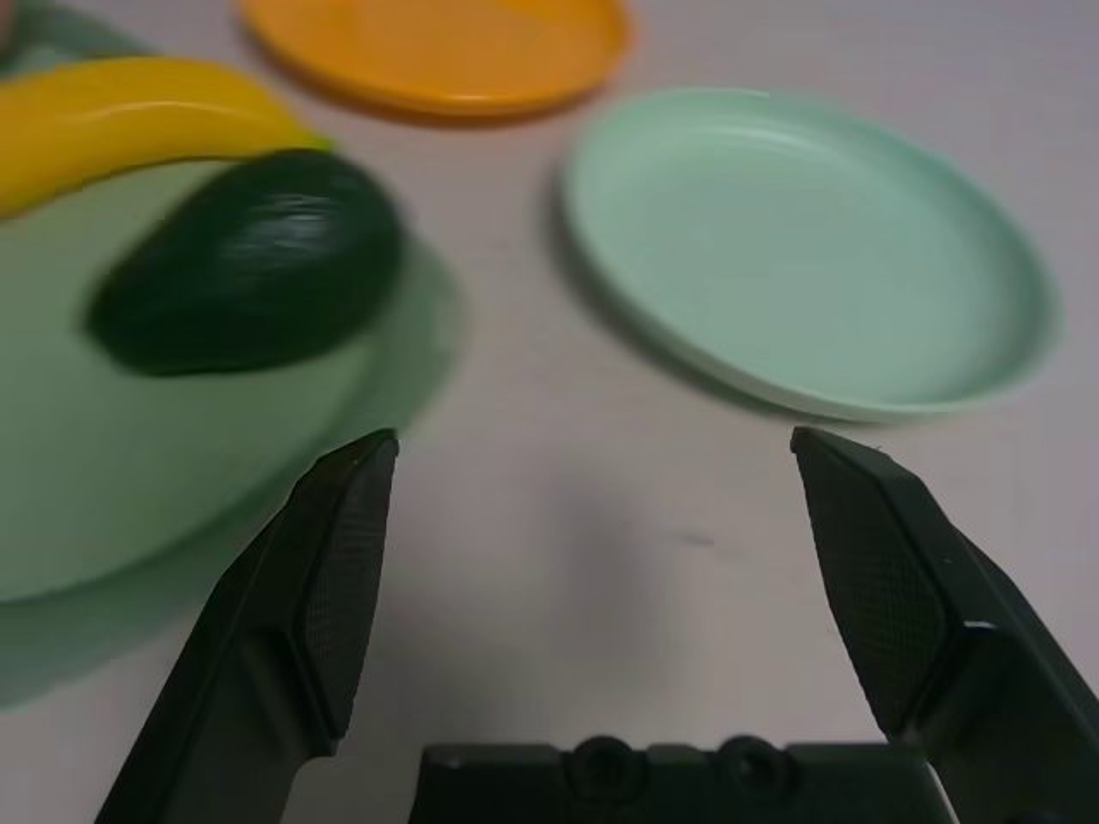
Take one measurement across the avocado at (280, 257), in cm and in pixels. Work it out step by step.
Physical size ≈ 9.2 cm
Edges: (146, 373), (371, 180)
Size in the image = √((371 - 146)² + (373 - 180)²) = 296 px
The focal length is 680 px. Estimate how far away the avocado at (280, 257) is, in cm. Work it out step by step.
Distance from the camera = focal length × physical size / size in the image = 680 × 9.2 / 296 = 21.1 cm
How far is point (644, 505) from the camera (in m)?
0.210
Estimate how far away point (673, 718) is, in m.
0.173
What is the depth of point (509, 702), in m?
0.169
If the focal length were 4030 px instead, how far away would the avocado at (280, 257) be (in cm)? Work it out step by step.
Distance from the camera = focal length × physical size / size in the image = 4030 × 9.2 / 296 = 125.3 cm
